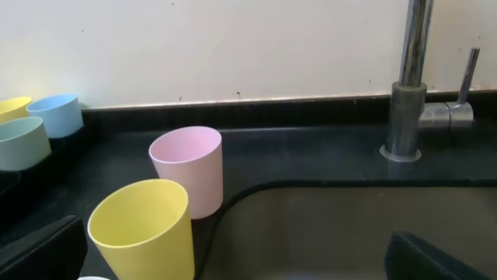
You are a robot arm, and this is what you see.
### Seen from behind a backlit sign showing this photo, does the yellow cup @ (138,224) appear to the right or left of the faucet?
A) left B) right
B

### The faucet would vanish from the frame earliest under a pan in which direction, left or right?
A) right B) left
B

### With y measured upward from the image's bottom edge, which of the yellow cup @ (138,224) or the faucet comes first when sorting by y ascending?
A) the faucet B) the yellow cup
B

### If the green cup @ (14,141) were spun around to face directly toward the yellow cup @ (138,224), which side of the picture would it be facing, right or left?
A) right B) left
A

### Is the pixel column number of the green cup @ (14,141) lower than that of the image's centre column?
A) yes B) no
A

